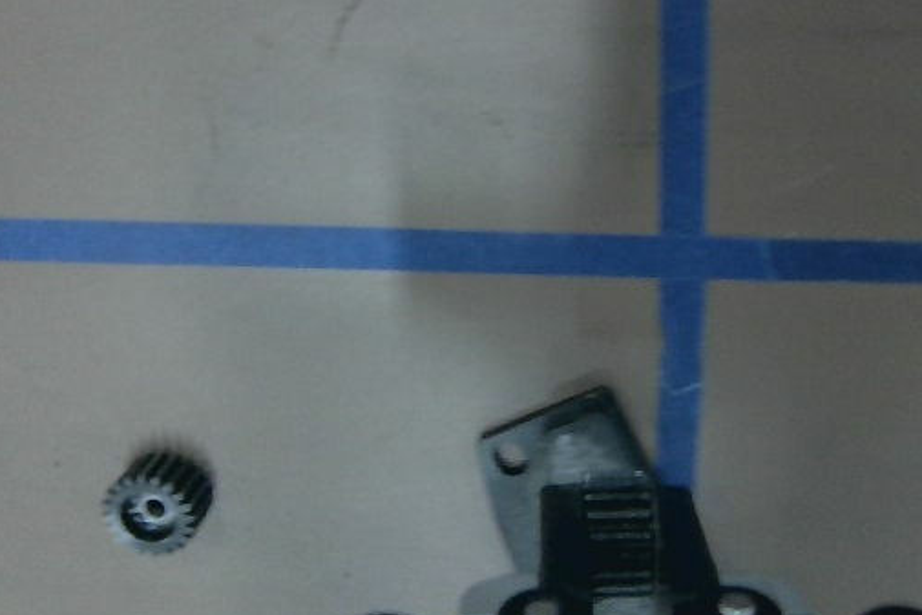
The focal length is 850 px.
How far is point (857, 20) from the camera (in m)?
0.17
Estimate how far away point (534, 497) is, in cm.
19.8
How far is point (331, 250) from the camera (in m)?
0.19
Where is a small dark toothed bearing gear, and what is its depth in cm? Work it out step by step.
Position in the image: (156, 506)
Edge pixels: (126, 472), (194, 534)
Size in pixels = √((194 - 126)² + (534 - 472)²) = 92 px
Physical size ≈ 2.1 cm
Depth = focal length · physical size / size in pixels = 850 · 2.1 / 92 = 19.4 cm
